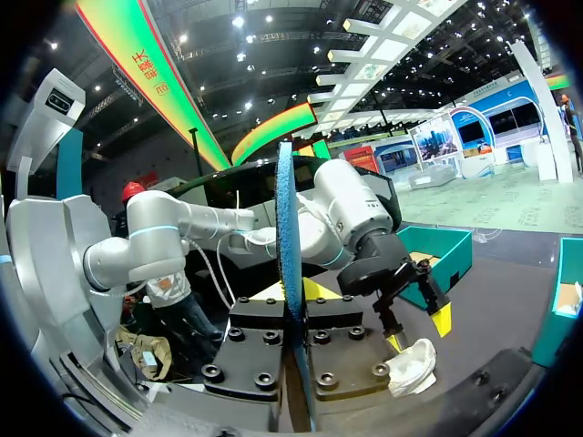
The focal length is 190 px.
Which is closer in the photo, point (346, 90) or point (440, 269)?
point (440, 269)

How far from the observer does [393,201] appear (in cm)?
307.6

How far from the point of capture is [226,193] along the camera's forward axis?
2651 mm

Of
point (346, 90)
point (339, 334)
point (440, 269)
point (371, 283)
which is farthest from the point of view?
point (346, 90)

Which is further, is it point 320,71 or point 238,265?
point 320,71

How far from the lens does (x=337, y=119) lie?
724.3 cm

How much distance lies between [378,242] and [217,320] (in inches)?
105.69

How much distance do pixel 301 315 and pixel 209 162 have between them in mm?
7444

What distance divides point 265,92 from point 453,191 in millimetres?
6932

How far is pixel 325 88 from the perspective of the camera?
6.512 meters

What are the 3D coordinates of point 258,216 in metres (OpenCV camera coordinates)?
(-0.511, 0.088, 2.606)

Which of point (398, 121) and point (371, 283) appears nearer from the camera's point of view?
point (371, 283)

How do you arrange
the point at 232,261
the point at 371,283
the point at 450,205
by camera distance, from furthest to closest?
the point at 450,205 → the point at 232,261 → the point at 371,283

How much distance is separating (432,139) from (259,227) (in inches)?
284.09

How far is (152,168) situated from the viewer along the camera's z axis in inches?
225.46

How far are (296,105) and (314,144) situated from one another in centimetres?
174.9

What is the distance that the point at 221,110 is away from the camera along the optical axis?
603.9cm

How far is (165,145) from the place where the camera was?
229.29 inches

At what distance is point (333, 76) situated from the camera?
5837mm

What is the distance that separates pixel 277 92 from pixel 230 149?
295.3cm

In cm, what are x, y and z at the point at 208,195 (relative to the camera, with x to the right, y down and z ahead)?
(-126.9, -20.9, 260.0)

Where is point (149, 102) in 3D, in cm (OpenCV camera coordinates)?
(-445.5, -327.9, 394.7)

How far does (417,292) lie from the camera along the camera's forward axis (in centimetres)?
46.0
